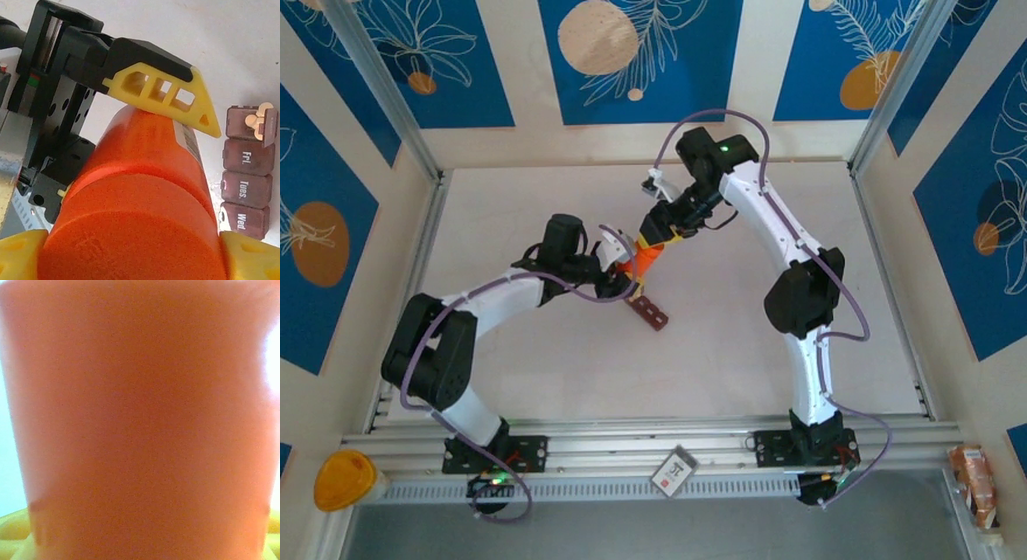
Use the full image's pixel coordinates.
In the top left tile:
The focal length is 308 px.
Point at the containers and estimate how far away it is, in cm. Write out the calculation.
Position in the image: (248, 175)
Edges: (224, 167), (271, 171)
Size in the image = √((271 - 224)² + (171 - 167)²) = 47 px
Real size ≈ 3.8 cm
Distance from the camera = focal length · real size / size in the image = 308 · 3.8 / 47 = 24.9 cm
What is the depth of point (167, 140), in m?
0.111
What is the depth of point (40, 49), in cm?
13.5
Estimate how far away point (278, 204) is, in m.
0.266
